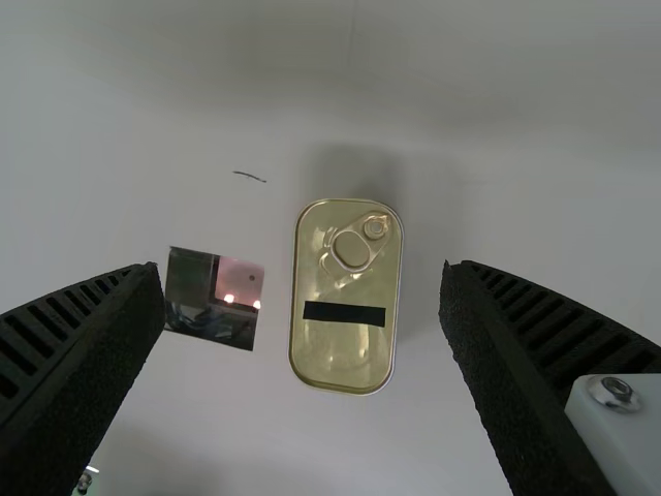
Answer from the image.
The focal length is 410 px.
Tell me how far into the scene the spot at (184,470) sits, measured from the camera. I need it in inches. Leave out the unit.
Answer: 12
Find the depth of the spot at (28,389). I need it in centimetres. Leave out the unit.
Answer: 7
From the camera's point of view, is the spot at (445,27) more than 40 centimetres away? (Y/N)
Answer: N
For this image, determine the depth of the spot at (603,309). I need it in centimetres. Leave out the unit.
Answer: 23
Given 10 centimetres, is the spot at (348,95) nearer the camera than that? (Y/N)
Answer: N
